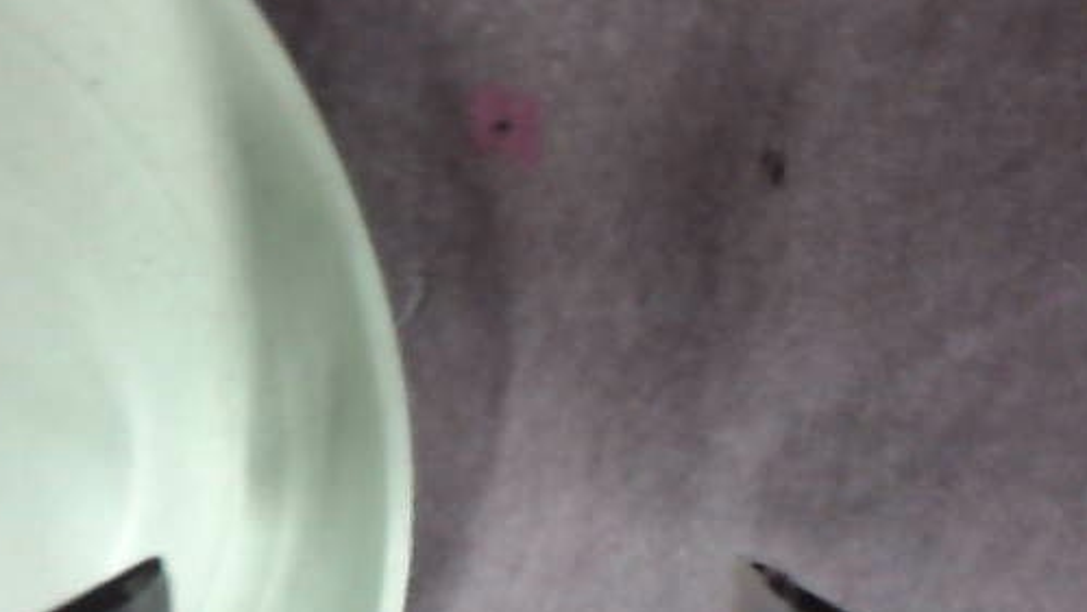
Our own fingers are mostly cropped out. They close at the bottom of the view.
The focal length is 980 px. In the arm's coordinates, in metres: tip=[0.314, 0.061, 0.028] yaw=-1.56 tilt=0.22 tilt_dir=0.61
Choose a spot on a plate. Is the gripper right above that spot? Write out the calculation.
Plate: at (77, 334)
Spot straight below the gripper: (486, 532)
Offset right in the image ≈ -0.065 m
Offset up in the image ≈ 0.030 m
Image right, in the arm's axes = (cos(yaw), sin(yaw)) = (cos(-1.56), sin(-1.56)) = (0.011, -1.000)
Image up, in the arm's axes = (-sin(yaw), cos(yaw)) = (1.000, 0.011)
Move = offset right * image right + offset up * image up = -0.065 * (0.011, -1.000) + 0.030 * (1.000, 0.011) = (0.029, 0.065) m
New position = tip + move = (0.314, 0.061) + (0.029, 0.065) = (0.343, 0.126) m
Length of the move = sqrt(0.029^2 + 0.065^2) = 0.071 m
Lined up (within 0.02 m)? 0.071 >= 0.02, so no
